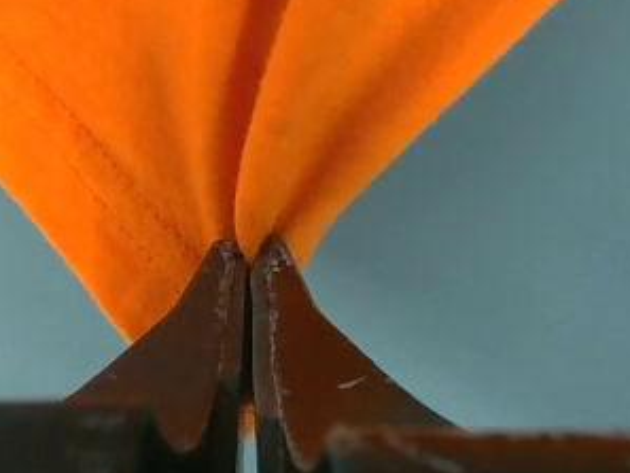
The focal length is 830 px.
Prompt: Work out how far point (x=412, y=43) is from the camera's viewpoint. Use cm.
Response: 13.2

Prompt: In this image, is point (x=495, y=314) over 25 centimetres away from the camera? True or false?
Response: false

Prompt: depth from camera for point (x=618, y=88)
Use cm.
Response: 14.3

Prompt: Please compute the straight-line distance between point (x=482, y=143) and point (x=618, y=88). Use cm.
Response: 2.7

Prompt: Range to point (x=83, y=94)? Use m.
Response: 0.158

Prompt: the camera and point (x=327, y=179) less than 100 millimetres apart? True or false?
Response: false

